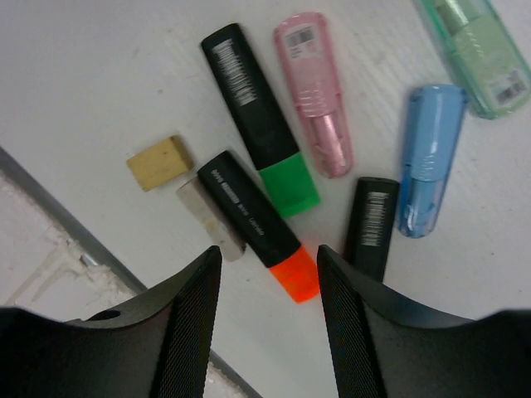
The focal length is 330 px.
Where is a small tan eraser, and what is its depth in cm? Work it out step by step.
Pixel: (163, 162)
Edge pixels: (134, 177), (186, 150)
Size in the image = √((186 − 134)² + (177 − 150)²) = 59 px
Actual size ≈ 3.4 cm
Depth = focal length × actual size ÷ size in the image = 330 × 3.4 ÷ 59 = 19.0 cm
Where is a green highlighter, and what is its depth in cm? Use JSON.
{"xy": [489, 66], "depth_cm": 15.3}
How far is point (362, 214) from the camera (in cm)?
18.5
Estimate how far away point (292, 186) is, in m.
0.181
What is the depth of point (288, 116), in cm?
18.1
